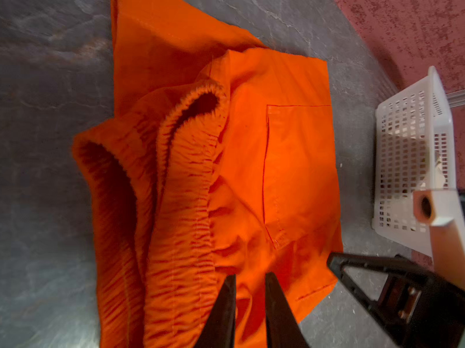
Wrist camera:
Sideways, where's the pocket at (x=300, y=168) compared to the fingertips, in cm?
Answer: right: 6.1
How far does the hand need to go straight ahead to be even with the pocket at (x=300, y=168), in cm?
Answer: 14.9
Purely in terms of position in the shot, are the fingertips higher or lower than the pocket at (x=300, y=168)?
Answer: lower
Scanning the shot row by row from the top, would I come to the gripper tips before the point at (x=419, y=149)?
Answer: no
